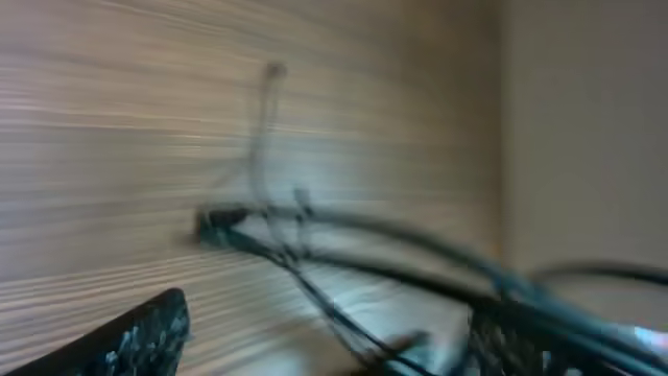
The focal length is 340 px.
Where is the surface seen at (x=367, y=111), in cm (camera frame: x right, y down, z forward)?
(5.0, -11.6, 50.9)

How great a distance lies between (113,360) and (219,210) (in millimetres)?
308

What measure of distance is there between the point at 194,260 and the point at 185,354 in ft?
0.312

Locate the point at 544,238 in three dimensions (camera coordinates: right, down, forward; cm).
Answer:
(50.1, 11.9, 80.3)

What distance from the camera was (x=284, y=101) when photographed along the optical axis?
413 millimetres

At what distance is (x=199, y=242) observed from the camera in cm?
34.8

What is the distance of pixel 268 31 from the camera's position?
1.303ft

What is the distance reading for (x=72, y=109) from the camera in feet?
0.908

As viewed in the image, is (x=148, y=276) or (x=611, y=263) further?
(x=611, y=263)

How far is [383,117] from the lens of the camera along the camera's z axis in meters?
0.533

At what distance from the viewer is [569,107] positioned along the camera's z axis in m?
0.747

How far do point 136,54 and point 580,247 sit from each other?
89.0 centimetres

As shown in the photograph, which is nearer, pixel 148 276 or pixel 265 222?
pixel 148 276

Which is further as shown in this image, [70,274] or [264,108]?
[264,108]

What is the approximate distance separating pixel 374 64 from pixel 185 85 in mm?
290

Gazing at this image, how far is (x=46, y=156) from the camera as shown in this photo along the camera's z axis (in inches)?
10.48

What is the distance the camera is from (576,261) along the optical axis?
755mm

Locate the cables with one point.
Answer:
(344, 221)
